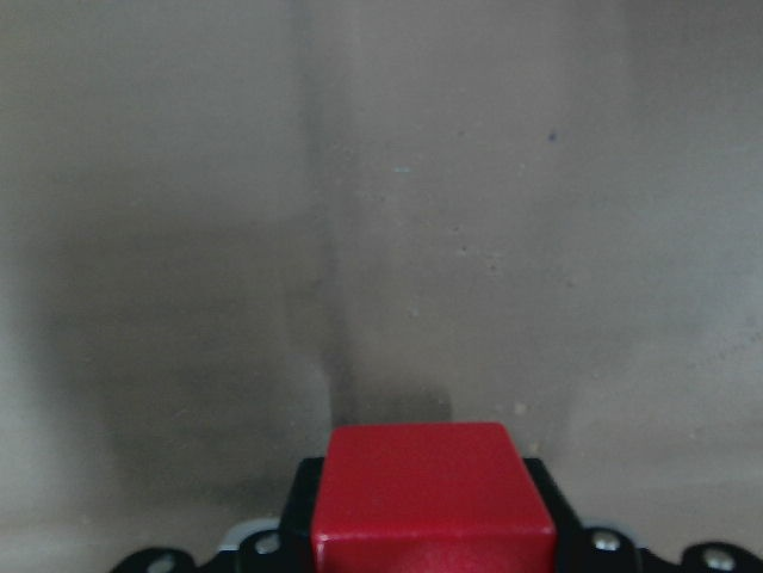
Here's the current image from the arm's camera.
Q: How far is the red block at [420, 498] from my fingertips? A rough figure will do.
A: Close to 4 centimetres.
